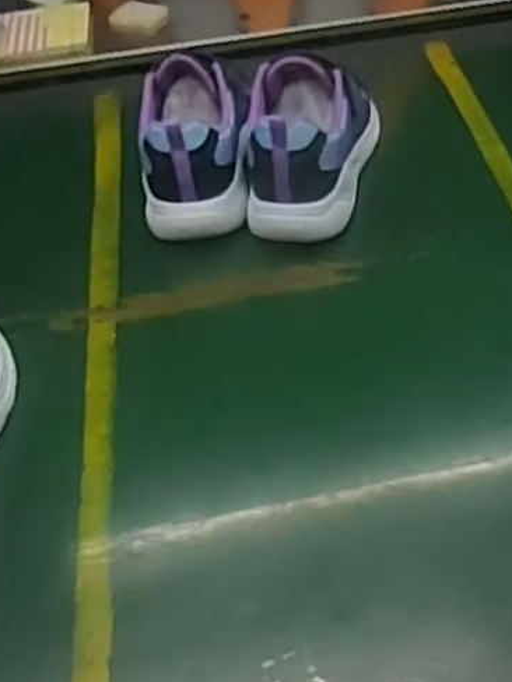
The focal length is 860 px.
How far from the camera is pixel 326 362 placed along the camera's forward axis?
0.737 m

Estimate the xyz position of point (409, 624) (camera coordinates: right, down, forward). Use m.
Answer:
(0.084, 0.155, 0.451)

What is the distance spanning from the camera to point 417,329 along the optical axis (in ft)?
2.432

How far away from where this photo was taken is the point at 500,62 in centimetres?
105.3

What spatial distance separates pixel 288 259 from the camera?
0.721 meters

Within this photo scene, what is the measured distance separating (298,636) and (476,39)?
82.6 centimetres

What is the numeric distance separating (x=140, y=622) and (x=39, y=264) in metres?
0.547

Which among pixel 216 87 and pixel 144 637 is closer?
pixel 144 637

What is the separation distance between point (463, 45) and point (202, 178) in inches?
20.12

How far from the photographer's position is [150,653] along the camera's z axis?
1.513 ft

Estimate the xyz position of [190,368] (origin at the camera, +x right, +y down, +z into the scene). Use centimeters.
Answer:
(-5.0, 2.4, 69.5)

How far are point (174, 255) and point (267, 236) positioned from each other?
8.4cm

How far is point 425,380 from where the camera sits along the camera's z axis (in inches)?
29.45

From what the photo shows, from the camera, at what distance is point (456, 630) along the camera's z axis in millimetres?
446

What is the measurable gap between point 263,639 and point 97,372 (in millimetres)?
252

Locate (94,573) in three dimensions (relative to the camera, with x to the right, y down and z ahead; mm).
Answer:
(-95, 139, 511)

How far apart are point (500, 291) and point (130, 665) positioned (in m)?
0.445

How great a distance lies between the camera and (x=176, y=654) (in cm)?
45.9

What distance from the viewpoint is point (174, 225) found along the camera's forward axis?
71.0cm

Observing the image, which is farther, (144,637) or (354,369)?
(354,369)
